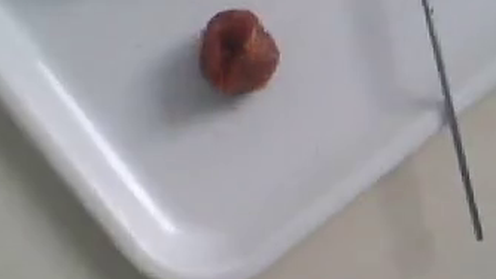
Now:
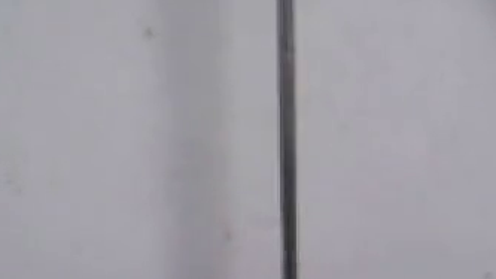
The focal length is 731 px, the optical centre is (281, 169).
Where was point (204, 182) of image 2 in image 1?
out of view
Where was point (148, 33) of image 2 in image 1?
out of view
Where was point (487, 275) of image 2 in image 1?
out of view
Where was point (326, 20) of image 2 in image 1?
out of view
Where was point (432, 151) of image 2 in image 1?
out of view
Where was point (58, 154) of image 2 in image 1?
out of view
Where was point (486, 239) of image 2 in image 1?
out of view
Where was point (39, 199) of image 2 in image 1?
out of view
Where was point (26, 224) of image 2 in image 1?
out of view
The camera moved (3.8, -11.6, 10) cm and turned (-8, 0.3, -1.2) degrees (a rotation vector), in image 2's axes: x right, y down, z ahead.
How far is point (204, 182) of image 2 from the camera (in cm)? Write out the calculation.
In image 1: out of view, so can't triangulate
Estimated depth ≈ 11.5 cm
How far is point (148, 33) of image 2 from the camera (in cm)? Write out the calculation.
In image 1: out of view, so can't triangulate
Estimated depth ≈ 10.9 cm
